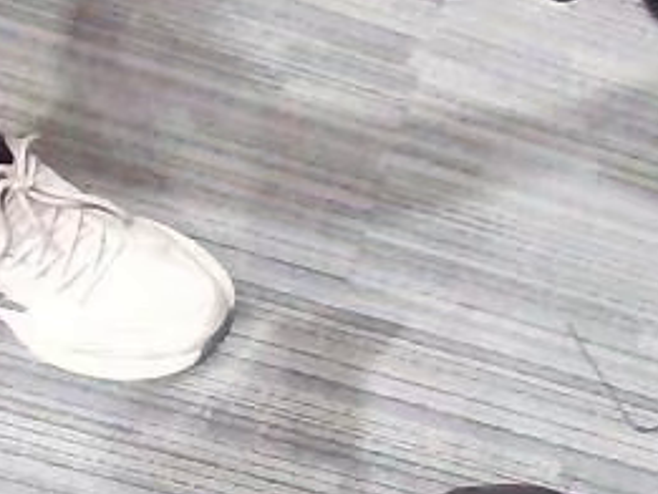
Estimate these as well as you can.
**Question:** From this vantage point, how far off is pixel (621, 331), in cm?
**Answer:** Approximately 57.3 cm

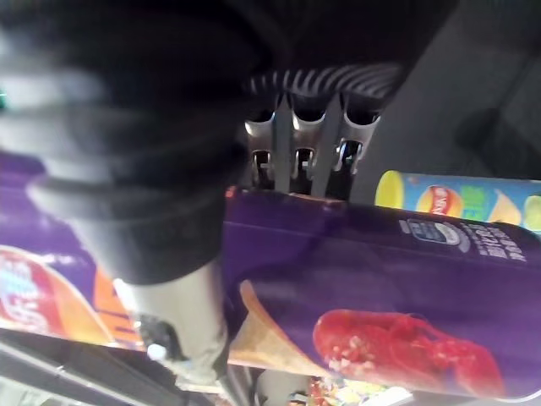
**Question:** From this vantage point, how far off is pixel (357, 326), in cm?
**Answer:** Approximately 8.5 cm

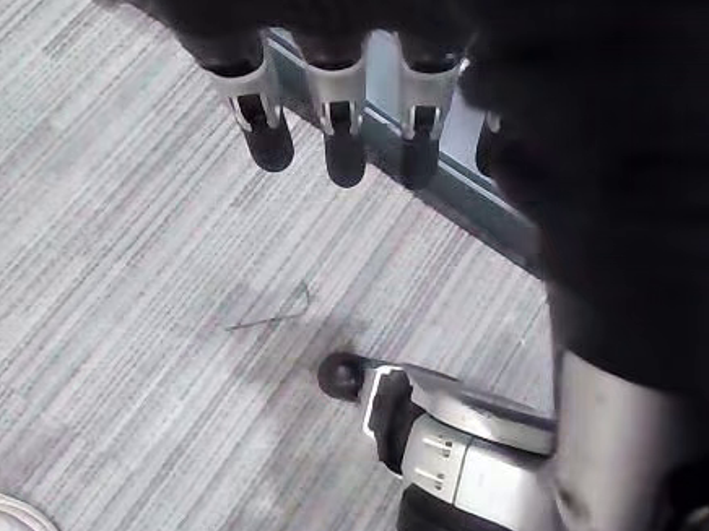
**Question:** From this vantage point, how far off is pixel (69, 215), in cm?
**Answer:** Approximately 61.7 cm

